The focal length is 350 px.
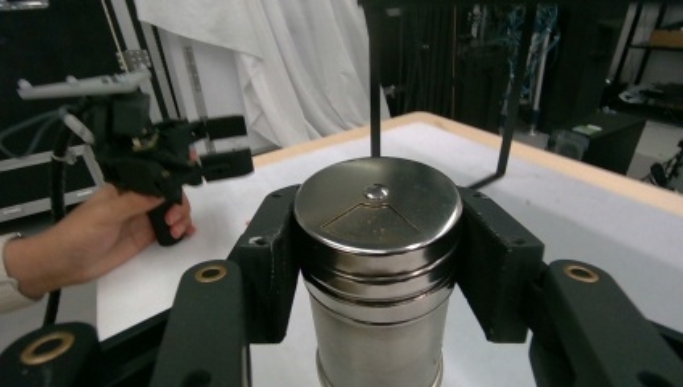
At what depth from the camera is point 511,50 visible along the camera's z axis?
195.0cm

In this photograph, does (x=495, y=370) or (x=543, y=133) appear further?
(x=543, y=133)

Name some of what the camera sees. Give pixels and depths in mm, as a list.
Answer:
- shiny steel canister [376, 266]: 67 mm

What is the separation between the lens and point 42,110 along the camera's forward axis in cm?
139.7

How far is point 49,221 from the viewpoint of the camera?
1.586 m

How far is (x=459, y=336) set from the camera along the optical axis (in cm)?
24.3

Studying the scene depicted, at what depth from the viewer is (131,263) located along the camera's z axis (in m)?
0.331

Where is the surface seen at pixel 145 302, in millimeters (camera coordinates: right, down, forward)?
(-162, 91, 287)

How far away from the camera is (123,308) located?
28.3cm

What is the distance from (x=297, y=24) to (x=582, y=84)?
5.477ft

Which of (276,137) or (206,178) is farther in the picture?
(276,137)

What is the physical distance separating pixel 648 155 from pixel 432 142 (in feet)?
6.917

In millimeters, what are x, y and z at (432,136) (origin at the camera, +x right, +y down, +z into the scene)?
(147, -90, 565)

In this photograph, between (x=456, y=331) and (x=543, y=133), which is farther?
(x=543, y=133)

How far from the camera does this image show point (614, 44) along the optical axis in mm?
1988

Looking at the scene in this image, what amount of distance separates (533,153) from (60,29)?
1.670m

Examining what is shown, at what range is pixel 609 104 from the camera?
8.528 feet

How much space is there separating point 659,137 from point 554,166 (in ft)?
7.678
